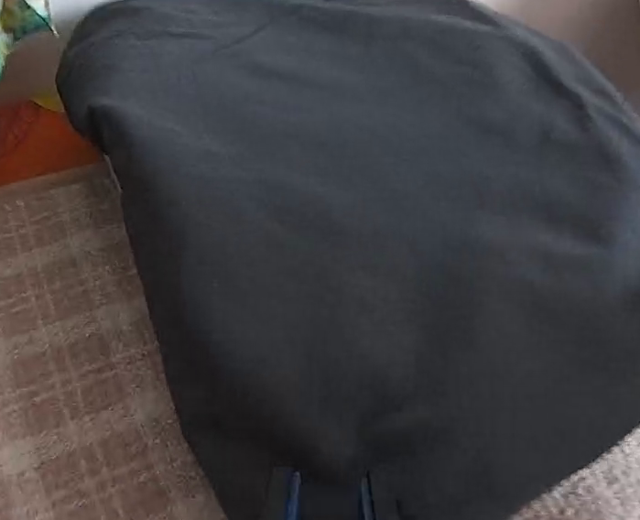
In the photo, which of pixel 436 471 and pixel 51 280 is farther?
pixel 51 280

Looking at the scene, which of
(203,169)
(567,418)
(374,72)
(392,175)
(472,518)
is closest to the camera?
(472,518)

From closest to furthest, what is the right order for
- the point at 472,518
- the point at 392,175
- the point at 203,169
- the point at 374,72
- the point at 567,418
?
the point at 472,518 < the point at 567,418 < the point at 203,169 < the point at 392,175 < the point at 374,72

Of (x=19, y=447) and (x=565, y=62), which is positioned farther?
(x=565, y=62)

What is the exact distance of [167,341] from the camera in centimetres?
14.0

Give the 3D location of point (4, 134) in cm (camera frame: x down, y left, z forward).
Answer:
(-6.7, 15.5, 24.4)

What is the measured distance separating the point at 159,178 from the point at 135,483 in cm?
9.0

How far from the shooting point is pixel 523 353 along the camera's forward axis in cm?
14.9

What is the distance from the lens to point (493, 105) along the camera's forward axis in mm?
224

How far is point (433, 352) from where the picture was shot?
144 millimetres

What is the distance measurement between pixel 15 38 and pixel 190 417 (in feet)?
0.63

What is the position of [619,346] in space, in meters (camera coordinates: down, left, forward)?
(0.025, -0.095, 0.159)

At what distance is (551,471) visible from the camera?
5.06 inches

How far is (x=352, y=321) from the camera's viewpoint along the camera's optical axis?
0.14 m

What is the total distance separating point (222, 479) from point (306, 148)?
107mm

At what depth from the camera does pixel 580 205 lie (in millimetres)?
196

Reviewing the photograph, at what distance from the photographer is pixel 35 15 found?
0.699ft

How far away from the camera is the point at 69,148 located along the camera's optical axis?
0.25 metres

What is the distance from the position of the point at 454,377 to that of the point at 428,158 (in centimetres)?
8.7

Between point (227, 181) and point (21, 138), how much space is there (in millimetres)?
151

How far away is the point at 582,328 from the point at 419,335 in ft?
0.19

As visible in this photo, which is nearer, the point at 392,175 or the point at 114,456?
the point at 114,456

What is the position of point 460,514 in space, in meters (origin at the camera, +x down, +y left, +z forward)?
(0.058, -0.033, 0.118)
